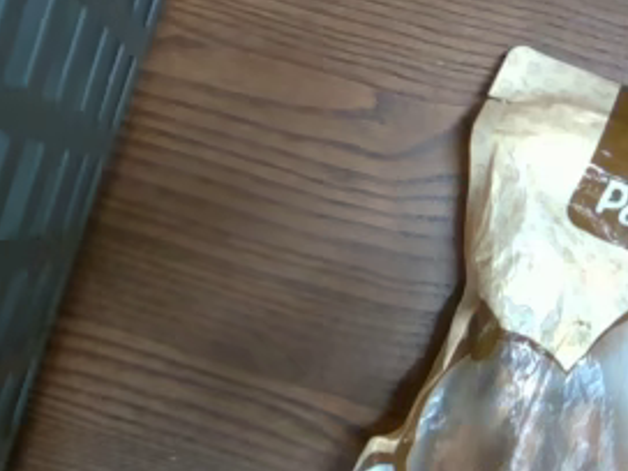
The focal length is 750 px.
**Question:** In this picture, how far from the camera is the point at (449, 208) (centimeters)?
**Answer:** Close to 29.9 cm.

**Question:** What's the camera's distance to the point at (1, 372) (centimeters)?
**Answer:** Close to 25.4 cm.

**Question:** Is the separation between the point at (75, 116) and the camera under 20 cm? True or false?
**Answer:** False.

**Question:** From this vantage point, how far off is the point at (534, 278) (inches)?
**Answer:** The camera is 10.4 in from the point at (534, 278).

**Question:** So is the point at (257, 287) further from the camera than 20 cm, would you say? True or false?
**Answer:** True.

